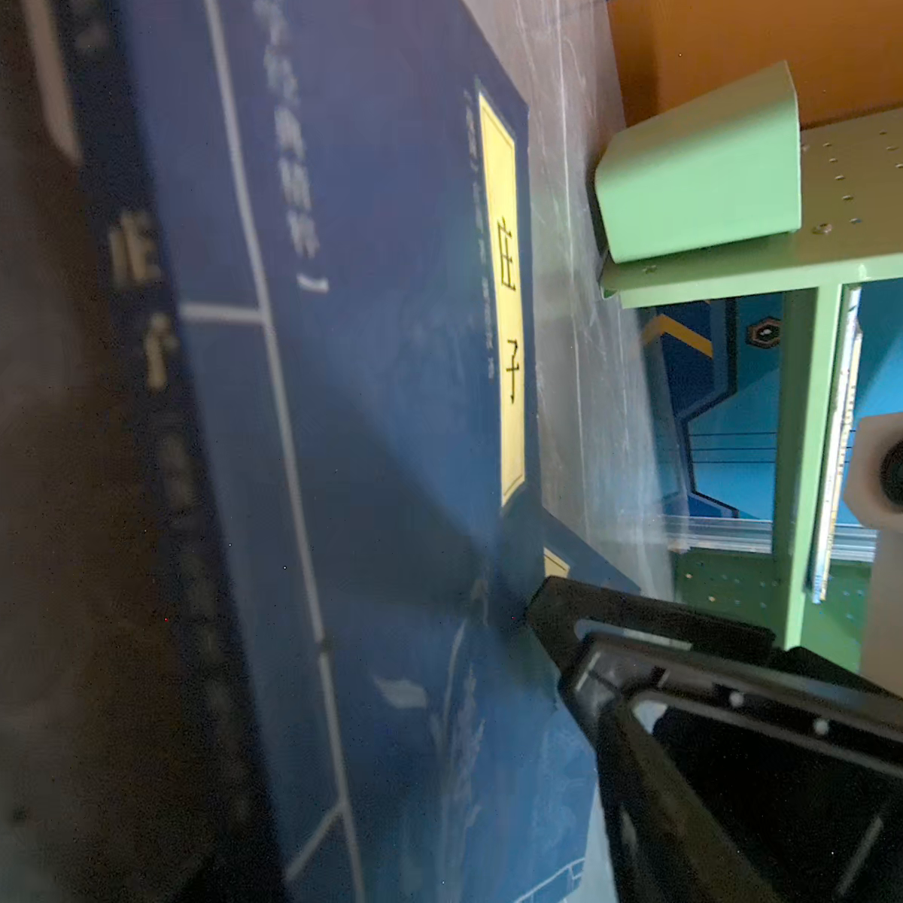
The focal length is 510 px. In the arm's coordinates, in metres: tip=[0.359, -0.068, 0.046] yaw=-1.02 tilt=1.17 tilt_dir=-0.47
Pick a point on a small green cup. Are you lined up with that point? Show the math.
Small green cup: pixel (694, 179)
Where the gripper would land if lowered vertically: (330, 700)
Gap right in the image ≈ 0.196 m
Gap up in the image ≈ 0.186 m
Image right, in the arm's axes = (cos(yaw), sin(yaw)) = (cos(-1.02), sin(-1.02)) = (0.523, -0.852)
Image up, in the arm's axes = (-sin(yaw), cos(yaw)) = (0.852, 0.523)
Move = gap right · image right + gap up · image up = 0.196 · (0.523, -0.852) + 0.186 · (0.852, 0.523) = (0.261, -0.070) m
New position = tip + move = (0.359, -0.068) + (0.261, -0.070) = (0.620, -0.138) m
Length of the move = √(0.261² + (-0.070)²) = 0.270 m
Lined up (within 0.02 m)? 0.270 ≥ 0.02, so no
